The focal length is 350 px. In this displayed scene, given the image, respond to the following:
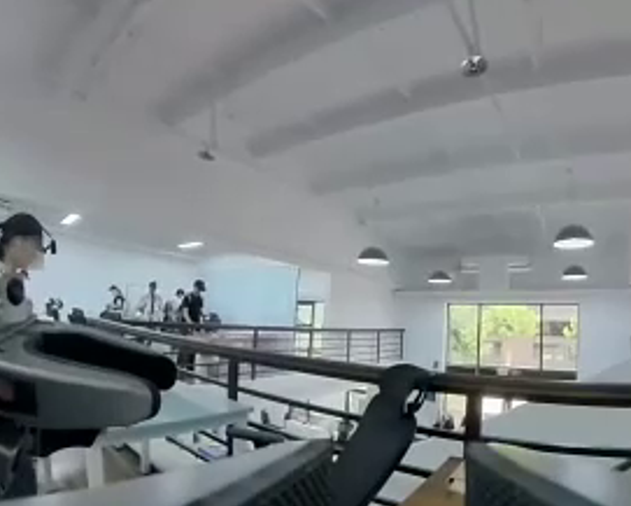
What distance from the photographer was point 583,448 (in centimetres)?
84.0

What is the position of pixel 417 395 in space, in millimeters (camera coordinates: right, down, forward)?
(333, 486, 1106)

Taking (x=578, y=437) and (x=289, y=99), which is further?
(x=289, y=99)

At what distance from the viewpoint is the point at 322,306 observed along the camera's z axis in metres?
5.932

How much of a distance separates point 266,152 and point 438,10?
3.243 meters

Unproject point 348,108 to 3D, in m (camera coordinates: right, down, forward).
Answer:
(0.355, -1.796, 4.233)

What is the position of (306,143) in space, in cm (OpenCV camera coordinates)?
(-15.5, -147.5, 474.3)

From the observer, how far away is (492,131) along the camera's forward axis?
397.1cm

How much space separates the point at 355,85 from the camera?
12.185 feet

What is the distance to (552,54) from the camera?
2.596 meters

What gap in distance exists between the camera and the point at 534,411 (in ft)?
6.668

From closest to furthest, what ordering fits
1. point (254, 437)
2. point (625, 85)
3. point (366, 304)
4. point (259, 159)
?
point (254, 437) → point (625, 85) → point (259, 159) → point (366, 304)

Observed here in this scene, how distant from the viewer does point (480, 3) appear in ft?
7.471

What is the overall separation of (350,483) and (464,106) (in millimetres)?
3891

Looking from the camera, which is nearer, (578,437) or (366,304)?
(578,437)

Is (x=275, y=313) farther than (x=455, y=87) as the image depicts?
Yes

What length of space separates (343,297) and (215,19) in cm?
445.2

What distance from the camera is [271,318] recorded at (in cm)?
585.1

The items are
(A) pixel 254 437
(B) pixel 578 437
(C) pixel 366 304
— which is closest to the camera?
(A) pixel 254 437

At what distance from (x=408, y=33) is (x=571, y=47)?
155.1 centimetres

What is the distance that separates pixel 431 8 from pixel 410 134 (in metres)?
2.089

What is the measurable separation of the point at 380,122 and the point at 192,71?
7.121 ft

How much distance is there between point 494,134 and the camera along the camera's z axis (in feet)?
13.095
